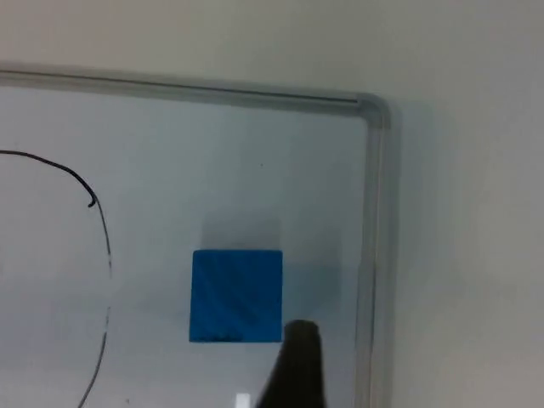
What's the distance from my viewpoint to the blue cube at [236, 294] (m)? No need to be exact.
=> It's roughly 0.28 m from the lens.
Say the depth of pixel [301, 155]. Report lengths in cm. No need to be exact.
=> Approximately 35 cm.
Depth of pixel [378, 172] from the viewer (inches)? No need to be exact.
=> Its depth is about 14 in.
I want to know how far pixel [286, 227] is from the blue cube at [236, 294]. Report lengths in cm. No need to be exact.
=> About 8 cm, straight-line.
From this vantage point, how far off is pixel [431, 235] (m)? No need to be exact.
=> 0.34 m.
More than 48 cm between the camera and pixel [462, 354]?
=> no
